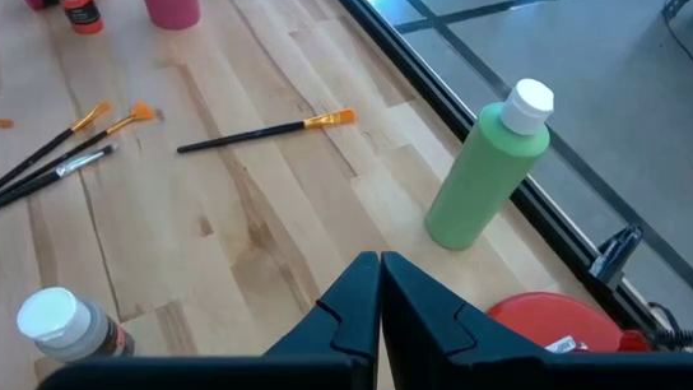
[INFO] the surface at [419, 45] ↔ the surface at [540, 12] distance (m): 0.83
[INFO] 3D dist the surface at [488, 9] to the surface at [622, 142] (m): 0.98
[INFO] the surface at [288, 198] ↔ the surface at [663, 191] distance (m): 1.77
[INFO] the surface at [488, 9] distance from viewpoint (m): 2.20
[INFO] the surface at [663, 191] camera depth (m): 1.60
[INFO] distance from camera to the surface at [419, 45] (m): 1.95
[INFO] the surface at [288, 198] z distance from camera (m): 0.38
